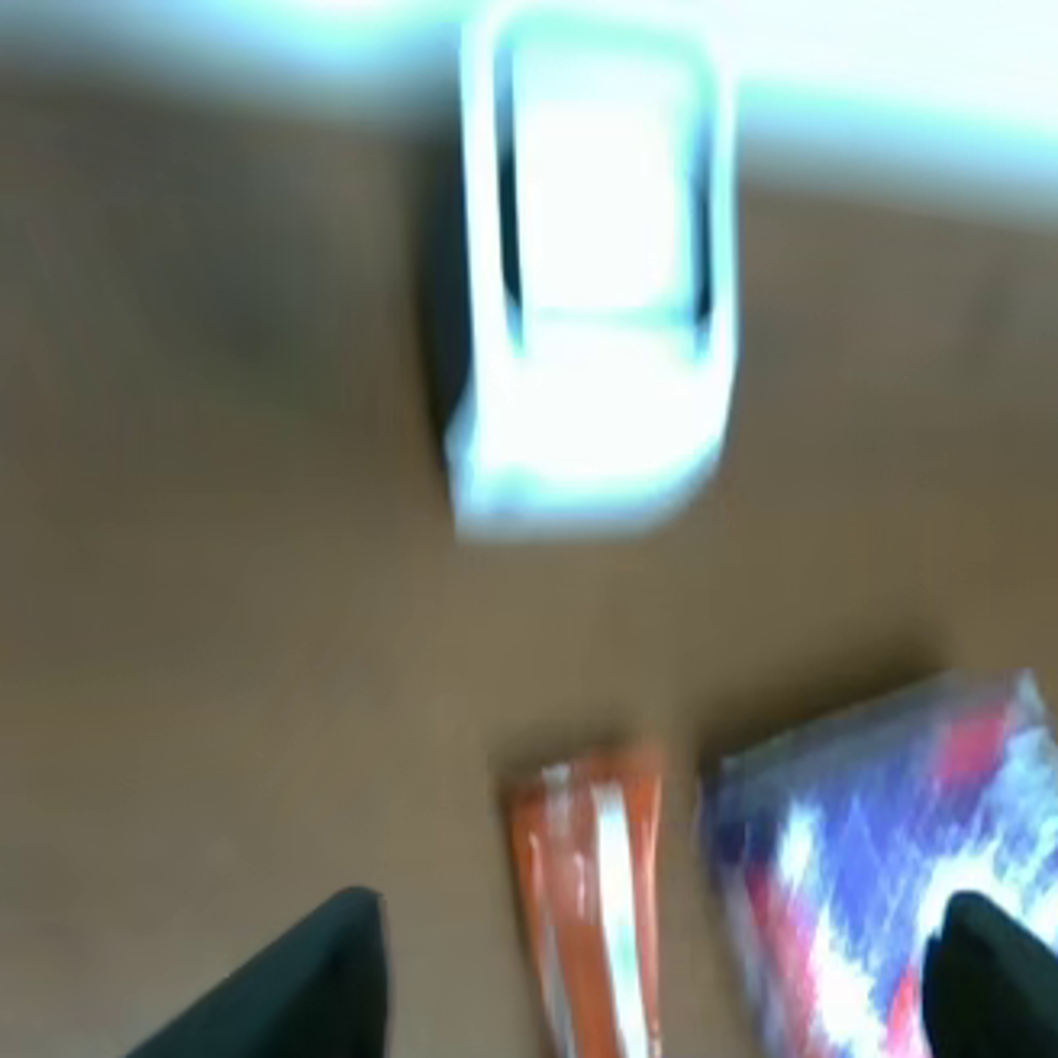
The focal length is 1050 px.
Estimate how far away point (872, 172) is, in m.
0.489
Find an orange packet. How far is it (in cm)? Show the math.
Location: (582, 808)
Opposite edges: (531, 952), (657, 951)
Size in pixels = √((657 − 531)² + (952 − 951)²) = 126 px
Real size ≈ 4.0 cm
Distance from the camera = focal length × real size ÷ size in pixels = 1050 × 4.0 ÷ 126 = 33.3 cm
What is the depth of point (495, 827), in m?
0.345
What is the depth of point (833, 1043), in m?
0.318
